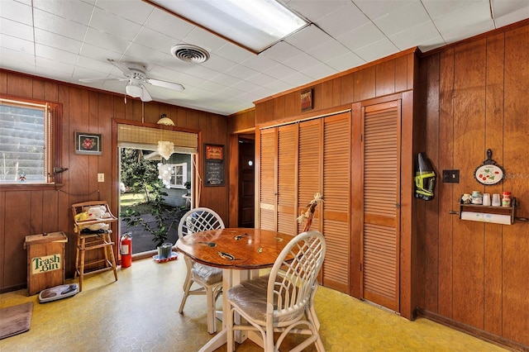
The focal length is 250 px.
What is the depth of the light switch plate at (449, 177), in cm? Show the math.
Edge pixels: (442, 176), (459, 176)
True span: about 15.9 cm
Apparent span = 459 - 442 = 17 px
Depth = focal length * true span / apparent span = 250 * 15.9 / 17 = 233.8 cm
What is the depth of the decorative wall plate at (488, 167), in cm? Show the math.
Edge pixels: (491, 149), (474, 178)
True span: about 27.5 cm
Apparent span = sqrt((491 - 474)^2 + (178 - 149)^2) = 34 px
Depth = focal length * true span / apparent span = 250 * 27.5 / 34 = 202.2 cm
